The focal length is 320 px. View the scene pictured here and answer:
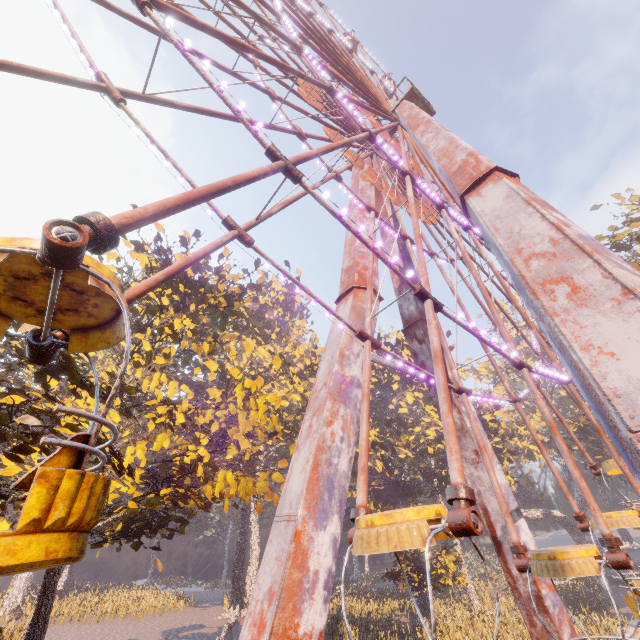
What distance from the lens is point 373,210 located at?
46.5ft

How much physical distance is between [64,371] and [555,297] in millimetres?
10760

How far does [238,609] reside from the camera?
102ft

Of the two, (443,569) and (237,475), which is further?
(443,569)

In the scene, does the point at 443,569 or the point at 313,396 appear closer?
the point at 313,396

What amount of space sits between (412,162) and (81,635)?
1664 inches

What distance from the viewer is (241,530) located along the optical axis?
3466 centimetres

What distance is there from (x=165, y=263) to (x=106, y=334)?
1141 cm

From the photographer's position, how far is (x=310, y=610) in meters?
6.19

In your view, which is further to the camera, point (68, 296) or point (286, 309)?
point (286, 309)

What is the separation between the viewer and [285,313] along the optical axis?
46.3 meters

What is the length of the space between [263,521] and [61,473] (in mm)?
74833

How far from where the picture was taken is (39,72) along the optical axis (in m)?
6.23

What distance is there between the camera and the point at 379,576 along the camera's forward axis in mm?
63938

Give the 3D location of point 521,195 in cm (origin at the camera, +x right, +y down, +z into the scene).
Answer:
(471, -291, 747)

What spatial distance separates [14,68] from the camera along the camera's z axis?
594 cm

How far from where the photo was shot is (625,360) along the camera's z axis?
386cm

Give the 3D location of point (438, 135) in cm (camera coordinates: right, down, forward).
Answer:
(474, -738, 1280)

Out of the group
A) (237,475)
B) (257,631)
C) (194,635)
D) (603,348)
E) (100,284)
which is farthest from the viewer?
(194,635)

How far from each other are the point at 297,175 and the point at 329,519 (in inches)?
296

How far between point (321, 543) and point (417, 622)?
32229mm

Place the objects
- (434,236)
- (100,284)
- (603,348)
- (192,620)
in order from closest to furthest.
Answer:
(100,284), (603,348), (434,236), (192,620)

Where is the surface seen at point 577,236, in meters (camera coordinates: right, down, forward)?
(4.50, -1.46, 5.59)
